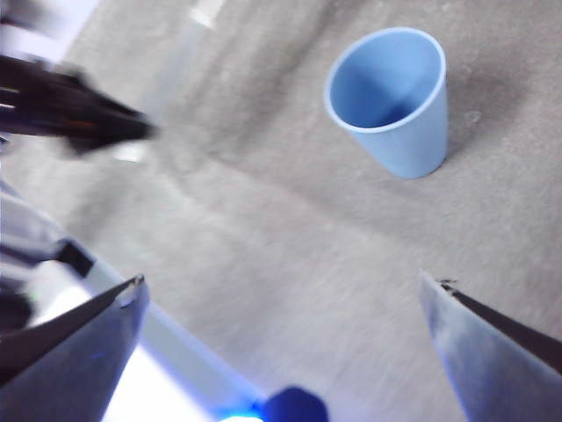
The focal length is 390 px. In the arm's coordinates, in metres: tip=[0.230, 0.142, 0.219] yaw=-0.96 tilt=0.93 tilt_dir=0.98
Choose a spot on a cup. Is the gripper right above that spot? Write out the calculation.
Cup: at (385, 91)
Spot straight below the gripper: (405, 359)
Error right in the image: about 0.020 m (measured parallel to the ground, though from here the point appears left of the landing spot)
Error up in the image: about 0.207 m
Image right, in the arm's axes = (cos(yaw), sin(yaw)) = (cos(-0.96), sin(-0.96)) = (0.574, -0.819)
Image up, in the arm's axes = (-sin(yaw), cos(yaw)) = (0.819, 0.574)
Move = error right * image right + error up * image up = 0.020 * (0.574, -0.819) + 0.207 * (0.819, 0.574) = (0.181, 0.102) m
Target = tip + move = (0.230, 0.142) + (0.181, 0.102) = (0.411, 0.244) m
Length of the move = sqrt(0.181^2 + 0.102^2) = 0.208 m
Lined up (within 0.02 m)? 0.208 >= 0.02, so no
